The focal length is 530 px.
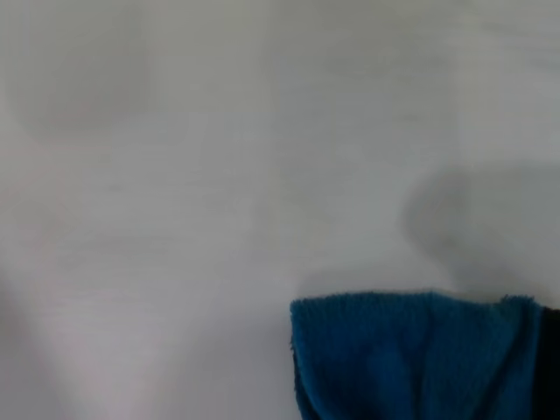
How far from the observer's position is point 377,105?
0.718 feet

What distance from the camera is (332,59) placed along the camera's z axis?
0.22 meters

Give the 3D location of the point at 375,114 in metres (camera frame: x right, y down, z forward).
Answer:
(0.037, -0.040, 0.219)

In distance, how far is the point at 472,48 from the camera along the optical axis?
0.712 feet

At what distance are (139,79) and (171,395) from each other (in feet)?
0.45

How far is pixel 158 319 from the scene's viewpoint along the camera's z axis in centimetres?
22.9

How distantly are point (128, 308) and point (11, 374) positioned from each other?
0.191 ft

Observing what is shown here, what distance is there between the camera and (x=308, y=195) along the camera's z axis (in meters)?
0.22

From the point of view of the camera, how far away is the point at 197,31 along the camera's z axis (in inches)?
8.62

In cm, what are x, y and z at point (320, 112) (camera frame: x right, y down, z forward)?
(1.4, -4.1, 22.0)

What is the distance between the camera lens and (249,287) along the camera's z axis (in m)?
0.23

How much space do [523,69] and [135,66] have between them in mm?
159

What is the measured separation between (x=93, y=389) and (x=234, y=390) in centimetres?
6.1

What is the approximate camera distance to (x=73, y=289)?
0.23 m
